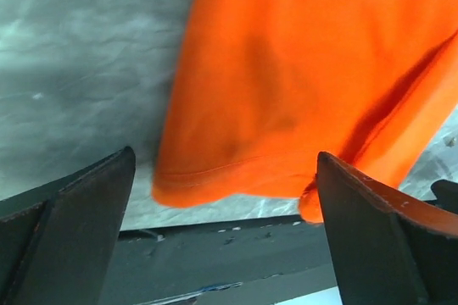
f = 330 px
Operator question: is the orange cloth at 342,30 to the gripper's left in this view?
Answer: no
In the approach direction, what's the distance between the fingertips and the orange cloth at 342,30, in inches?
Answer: 1.9 in
